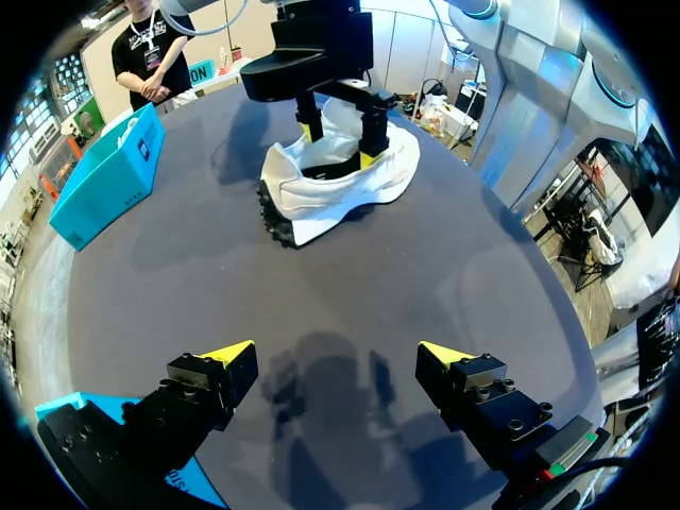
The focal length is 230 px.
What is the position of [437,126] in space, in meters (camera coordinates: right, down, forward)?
(0.992, -1.334, 1.803)

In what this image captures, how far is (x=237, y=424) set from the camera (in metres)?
0.179

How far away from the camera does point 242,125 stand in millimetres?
458

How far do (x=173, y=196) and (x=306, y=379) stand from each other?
40.2cm

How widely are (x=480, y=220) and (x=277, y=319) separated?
34.8cm

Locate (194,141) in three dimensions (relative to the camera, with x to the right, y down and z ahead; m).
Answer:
(-0.372, -0.308, 0.436)

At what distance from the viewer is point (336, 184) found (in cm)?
24.2

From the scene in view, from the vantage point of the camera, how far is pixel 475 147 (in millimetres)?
658

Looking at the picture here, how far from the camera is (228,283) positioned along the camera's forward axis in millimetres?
260

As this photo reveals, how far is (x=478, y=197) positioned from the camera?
1.150ft

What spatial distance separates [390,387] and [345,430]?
0.222 ft

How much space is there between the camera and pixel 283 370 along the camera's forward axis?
21.5 cm

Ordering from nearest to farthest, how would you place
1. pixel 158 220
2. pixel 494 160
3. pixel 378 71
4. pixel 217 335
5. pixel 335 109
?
pixel 217 335 → pixel 335 109 → pixel 158 220 → pixel 494 160 → pixel 378 71

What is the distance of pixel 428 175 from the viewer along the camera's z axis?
0.367 meters

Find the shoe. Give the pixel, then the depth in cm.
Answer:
[351,186], 25.7 cm

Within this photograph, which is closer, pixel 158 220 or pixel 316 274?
pixel 316 274

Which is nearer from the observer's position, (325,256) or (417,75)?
(325,256)

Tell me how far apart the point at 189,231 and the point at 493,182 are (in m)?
0.840
